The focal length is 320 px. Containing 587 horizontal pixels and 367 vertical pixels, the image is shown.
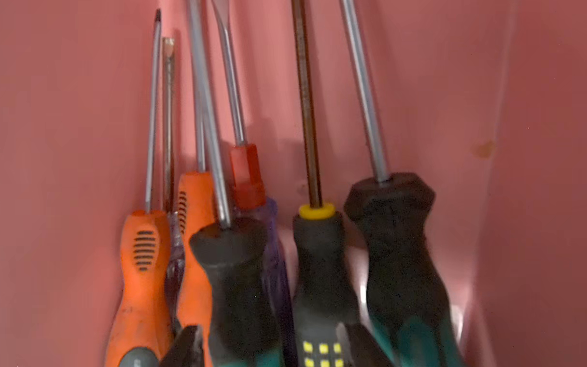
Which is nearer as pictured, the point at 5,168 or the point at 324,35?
the point at 5,168

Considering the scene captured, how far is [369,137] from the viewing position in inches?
4.44

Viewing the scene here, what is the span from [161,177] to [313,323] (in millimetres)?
82

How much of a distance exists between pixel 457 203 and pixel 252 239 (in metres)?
0.08

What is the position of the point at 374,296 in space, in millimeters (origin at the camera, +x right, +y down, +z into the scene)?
(26, 34, 112)

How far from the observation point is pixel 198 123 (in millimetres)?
131

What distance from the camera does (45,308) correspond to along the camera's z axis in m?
0.09

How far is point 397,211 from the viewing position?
106mm

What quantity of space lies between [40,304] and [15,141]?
0.152 feet

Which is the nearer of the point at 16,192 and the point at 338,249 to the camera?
the point at 16,192

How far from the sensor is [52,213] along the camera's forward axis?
92 mm

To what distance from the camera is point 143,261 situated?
11.5 centimetres

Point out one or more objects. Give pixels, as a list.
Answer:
- black-and-teal-handled screwdriver [235, 286]

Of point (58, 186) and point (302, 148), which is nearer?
point (58, 186)

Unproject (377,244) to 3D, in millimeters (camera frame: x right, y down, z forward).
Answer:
(27, 18, 110)

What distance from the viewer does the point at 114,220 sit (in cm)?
11.7

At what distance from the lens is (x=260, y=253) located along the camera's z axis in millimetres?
103

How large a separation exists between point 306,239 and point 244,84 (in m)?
0.06
